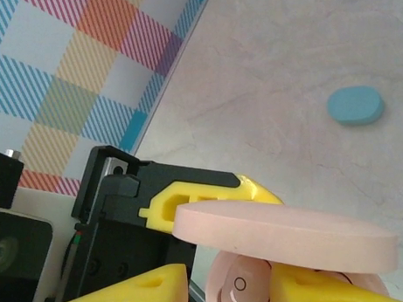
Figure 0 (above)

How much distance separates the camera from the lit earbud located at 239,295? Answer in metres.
0.109 m
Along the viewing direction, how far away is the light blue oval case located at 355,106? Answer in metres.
0.370 m
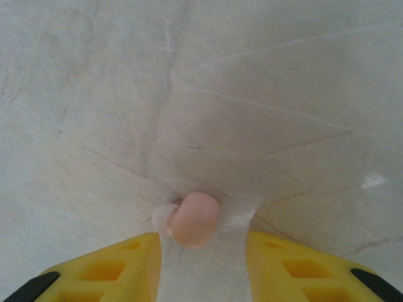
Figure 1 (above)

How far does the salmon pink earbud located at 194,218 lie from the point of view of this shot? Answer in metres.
0.088 m
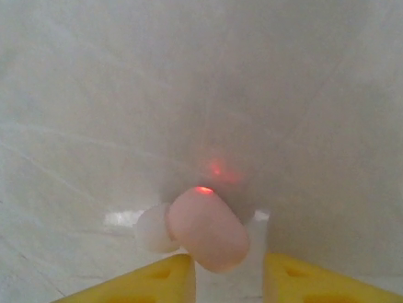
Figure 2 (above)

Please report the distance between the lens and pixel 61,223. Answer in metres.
0.109 m
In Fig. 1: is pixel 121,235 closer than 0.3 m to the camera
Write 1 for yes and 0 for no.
1
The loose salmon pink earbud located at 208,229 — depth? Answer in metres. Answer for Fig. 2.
0.087 m
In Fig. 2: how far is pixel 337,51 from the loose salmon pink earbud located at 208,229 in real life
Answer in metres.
0.049 m
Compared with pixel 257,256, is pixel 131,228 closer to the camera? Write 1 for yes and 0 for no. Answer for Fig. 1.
0
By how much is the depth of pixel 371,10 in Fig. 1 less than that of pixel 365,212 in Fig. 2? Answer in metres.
0.027 m
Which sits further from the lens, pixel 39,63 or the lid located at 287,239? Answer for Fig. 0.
pixel 39,63
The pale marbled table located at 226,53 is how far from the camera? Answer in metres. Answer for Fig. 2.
0.078 m
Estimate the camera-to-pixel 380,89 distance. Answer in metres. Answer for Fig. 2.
0.074 m
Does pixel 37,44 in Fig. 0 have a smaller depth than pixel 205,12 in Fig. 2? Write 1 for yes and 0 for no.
0
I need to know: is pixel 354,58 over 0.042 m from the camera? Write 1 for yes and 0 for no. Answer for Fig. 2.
1
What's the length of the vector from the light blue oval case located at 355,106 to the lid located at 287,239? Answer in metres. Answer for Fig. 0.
0.342 m
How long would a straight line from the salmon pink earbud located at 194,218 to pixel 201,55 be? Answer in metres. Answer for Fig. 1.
0.054 m
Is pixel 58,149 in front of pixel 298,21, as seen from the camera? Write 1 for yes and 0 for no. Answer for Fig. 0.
0
